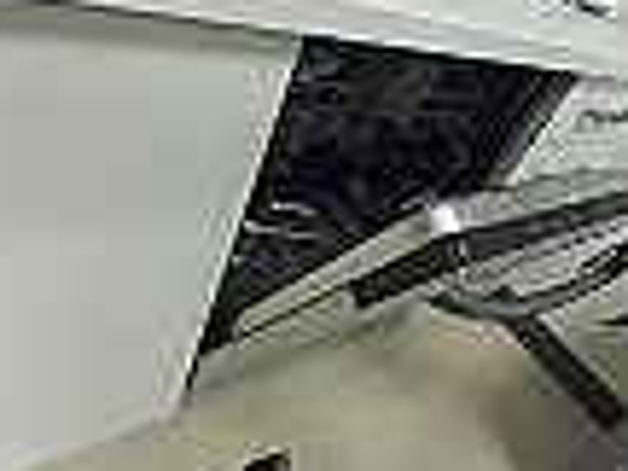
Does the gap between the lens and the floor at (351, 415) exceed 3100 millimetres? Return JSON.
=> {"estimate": false}
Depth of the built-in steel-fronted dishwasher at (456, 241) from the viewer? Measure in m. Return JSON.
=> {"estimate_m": 0.498}
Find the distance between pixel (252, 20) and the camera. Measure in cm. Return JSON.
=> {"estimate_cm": 41.7}
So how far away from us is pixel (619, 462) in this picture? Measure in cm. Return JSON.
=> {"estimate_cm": 90.8}
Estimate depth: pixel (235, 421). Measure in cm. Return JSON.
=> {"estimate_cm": 107.5}
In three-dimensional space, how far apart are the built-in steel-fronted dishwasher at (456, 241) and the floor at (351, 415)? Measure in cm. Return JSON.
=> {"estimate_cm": 85.1}
